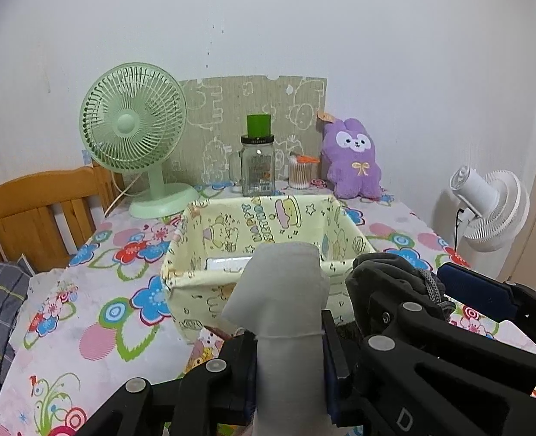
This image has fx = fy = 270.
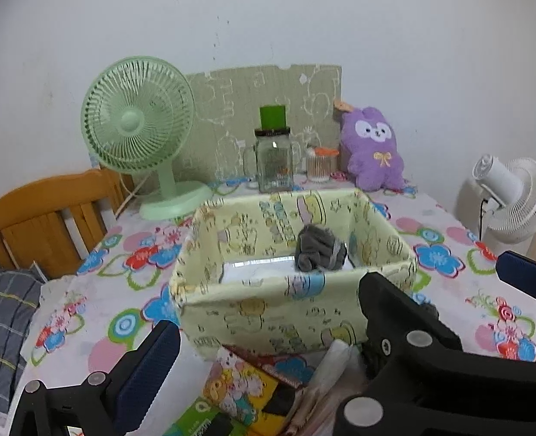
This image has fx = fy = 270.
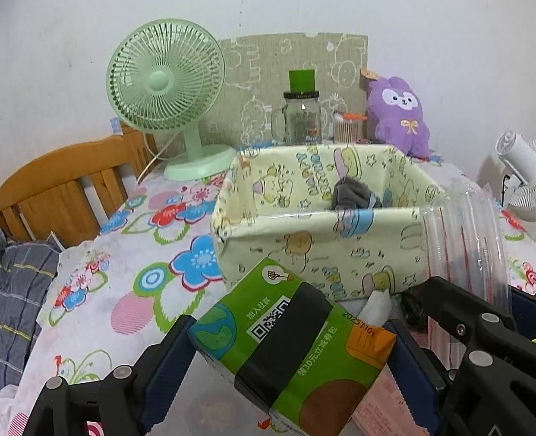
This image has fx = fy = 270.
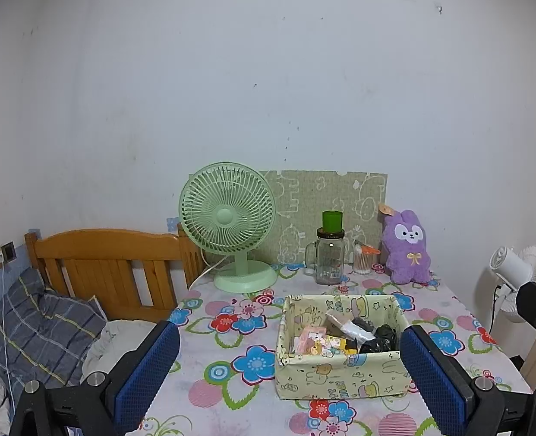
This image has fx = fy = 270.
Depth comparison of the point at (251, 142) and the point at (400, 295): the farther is the point at (251, 142).
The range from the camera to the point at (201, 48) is 69.1 centimetres.
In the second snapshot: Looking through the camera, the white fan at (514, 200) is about 52.6 centimetres away.
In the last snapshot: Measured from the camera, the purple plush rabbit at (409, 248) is 65.1 centimetres away.
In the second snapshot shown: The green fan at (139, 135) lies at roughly 39.7 centimetres from the camera.
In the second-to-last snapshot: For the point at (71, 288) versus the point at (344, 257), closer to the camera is the point at (344, 257).
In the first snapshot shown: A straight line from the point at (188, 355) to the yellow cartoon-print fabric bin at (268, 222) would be 19.8 centimetres long.
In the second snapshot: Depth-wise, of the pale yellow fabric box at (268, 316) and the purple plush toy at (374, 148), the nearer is the pale yellow fabric box.
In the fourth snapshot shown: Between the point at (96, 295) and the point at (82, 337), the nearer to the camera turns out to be the point at (82, 337).
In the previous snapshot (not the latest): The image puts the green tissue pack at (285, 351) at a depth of 9.0 centimetres.
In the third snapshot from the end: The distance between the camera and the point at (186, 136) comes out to 44.9 centimetres.
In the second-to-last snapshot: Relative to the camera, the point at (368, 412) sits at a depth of 13.6 centimetres.
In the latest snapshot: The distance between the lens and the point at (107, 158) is 80.1 centimetres.
